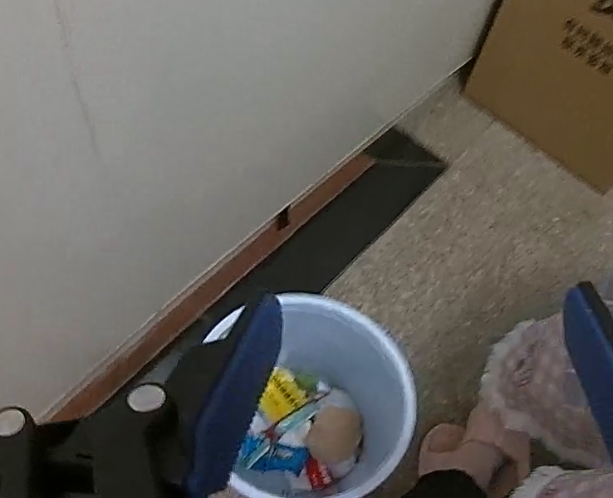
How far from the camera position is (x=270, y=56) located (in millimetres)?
548

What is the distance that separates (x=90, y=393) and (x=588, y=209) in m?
1.073

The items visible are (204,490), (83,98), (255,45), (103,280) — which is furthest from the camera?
(103,280)

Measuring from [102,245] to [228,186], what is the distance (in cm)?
20.5

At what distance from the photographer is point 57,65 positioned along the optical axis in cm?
34.4

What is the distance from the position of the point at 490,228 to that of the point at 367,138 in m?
0.311

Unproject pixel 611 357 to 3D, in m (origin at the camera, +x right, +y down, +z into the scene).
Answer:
(0.055, 0.022, 0.081)

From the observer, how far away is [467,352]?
85.3 centimetres

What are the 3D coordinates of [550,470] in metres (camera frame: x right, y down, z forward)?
(0.220, 0.226, 0.424)

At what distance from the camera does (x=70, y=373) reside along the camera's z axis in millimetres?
663

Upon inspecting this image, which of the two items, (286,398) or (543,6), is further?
(543,6)

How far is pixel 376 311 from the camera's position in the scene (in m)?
0.886

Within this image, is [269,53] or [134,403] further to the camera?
[269,53]

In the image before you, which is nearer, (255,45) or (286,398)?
(255,45)

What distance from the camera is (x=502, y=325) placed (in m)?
0.880

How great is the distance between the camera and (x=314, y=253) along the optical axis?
3.078ft

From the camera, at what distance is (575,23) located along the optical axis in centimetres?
84.6

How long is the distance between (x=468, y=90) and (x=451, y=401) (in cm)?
75.4

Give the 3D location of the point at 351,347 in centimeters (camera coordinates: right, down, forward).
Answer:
(5.4, 12.5, 64.2)

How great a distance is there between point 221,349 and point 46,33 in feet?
1.069

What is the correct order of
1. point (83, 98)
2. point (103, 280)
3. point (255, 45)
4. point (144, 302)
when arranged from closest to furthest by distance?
point (83, 98) < point (255, 45) < point (103, 280) < point (144, 302)

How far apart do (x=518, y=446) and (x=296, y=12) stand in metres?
0.624

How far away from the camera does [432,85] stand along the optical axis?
3.409ft
